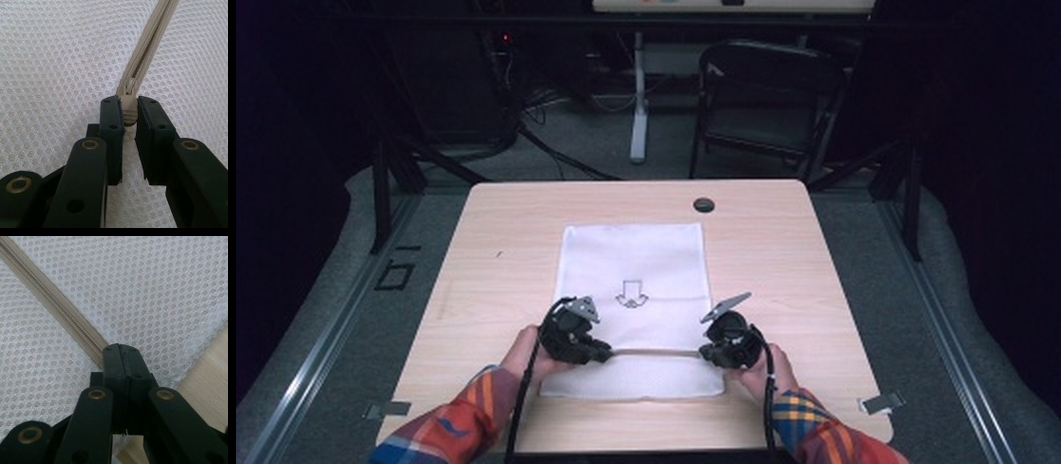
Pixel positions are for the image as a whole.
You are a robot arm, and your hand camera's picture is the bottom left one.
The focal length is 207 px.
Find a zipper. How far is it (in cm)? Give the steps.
Pixel: (43, 288)
Edge pixels: (41, 302), (56, 287)
Apparent size = √((56 - 41)² + (302 - 287)²) = 21 px
True size ≈ 1.3 cm
Distance from the camera = focal length × true size / apparent size = 207 × 1.3 / 21 = 12.8 cm
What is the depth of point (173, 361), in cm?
10.6
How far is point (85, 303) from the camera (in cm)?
12.1
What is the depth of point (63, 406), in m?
0.09
